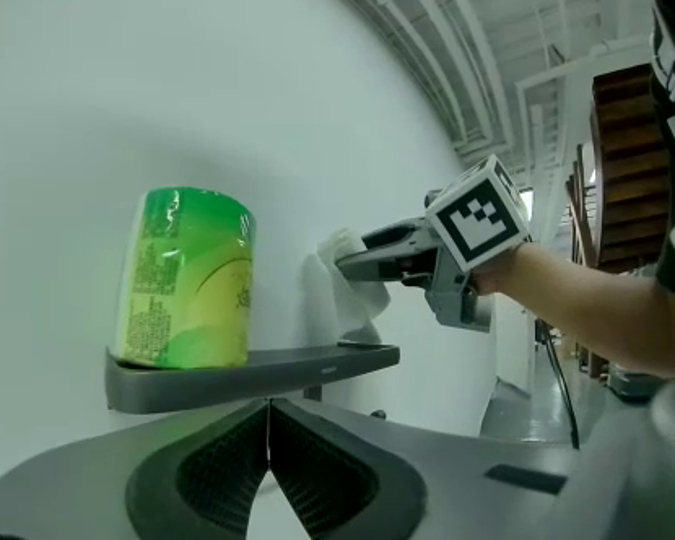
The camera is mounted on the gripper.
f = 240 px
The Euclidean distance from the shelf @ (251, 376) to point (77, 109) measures 26.9 cm.
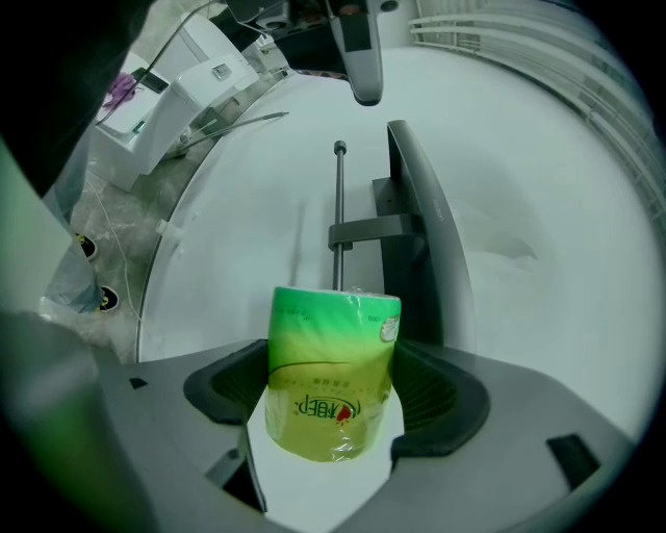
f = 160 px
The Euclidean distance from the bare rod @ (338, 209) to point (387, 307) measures 10.2 cm.
